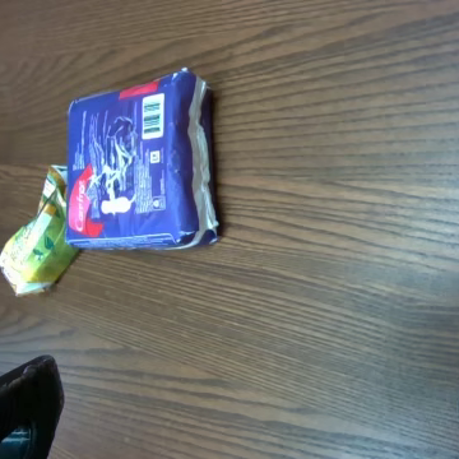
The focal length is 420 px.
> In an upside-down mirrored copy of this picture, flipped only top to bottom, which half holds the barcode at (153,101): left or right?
left
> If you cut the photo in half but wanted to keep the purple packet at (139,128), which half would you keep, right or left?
left
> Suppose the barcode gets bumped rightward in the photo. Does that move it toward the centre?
yes
